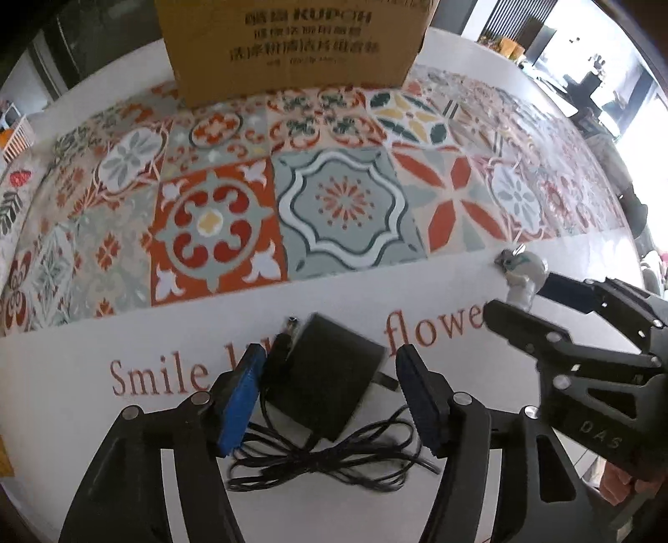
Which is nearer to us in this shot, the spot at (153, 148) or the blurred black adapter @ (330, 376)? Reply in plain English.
Checking the spot at (153, 148) against the blurred black adapter @ (330, 376), the one with less depth is the blurred black adapter @ (330, 376).

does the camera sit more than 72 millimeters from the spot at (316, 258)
yes

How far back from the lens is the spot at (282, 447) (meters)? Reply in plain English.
The z-distance from the camera to the spot at (282, 447) is 0.121 meters.

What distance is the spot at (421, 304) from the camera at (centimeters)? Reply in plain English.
The spot at (421, 304) has a depth from the camera of 15.4 centimeters.

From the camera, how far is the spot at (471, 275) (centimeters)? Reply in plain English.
From the viewpoint of this photo, the spot at (471, 275) is 16.4 centimeters away.

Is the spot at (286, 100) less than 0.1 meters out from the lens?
no

